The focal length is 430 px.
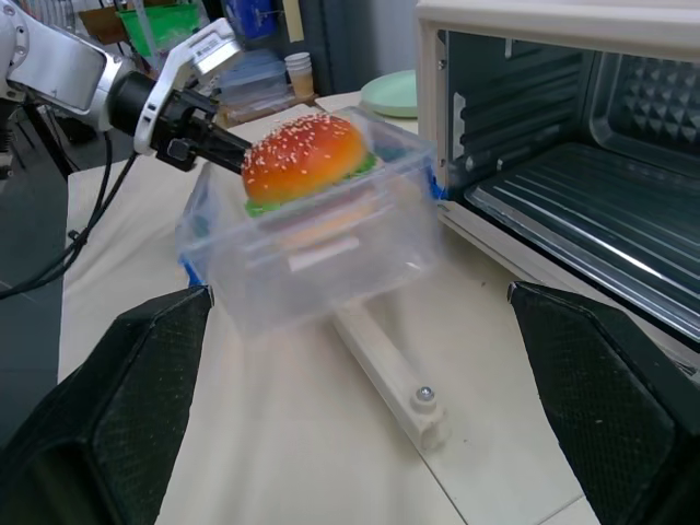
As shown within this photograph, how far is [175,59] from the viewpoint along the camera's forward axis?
342 millimetres

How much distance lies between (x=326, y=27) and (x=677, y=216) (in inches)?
36.51

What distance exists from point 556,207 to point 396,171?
15.6 centimetres

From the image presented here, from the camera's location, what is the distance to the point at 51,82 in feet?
1.039

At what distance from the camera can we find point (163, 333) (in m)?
0.075

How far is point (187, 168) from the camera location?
1.178 feet

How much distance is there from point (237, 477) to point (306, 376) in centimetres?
7.3

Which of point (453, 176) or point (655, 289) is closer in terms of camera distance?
point (655, 289)

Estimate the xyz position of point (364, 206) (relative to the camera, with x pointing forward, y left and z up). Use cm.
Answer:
(24.8, -1.3, 3.2)

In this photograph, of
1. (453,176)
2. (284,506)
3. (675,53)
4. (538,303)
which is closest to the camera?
(538,303)

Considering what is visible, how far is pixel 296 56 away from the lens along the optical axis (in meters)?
1.093

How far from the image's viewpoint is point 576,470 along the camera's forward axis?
0.075 m

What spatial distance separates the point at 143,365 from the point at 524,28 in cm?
24.9

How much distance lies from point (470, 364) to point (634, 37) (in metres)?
0.188

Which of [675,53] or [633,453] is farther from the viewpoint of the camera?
[675,53]

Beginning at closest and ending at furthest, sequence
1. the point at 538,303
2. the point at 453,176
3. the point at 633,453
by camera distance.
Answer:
the point at 633,453, the point at 538,303, the point at 453,176

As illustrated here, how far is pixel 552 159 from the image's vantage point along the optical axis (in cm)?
38.3

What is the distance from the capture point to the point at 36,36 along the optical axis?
1.011ft

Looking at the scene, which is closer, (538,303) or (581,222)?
(538,303)

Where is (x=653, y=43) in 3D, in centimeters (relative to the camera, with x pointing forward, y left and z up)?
(17.8, -13.0, 9.1)

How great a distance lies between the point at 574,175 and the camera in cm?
35.8

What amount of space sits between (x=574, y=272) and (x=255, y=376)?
0.720 ft

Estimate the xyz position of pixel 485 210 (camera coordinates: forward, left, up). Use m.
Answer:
(0.347, -0.114, 0.041)
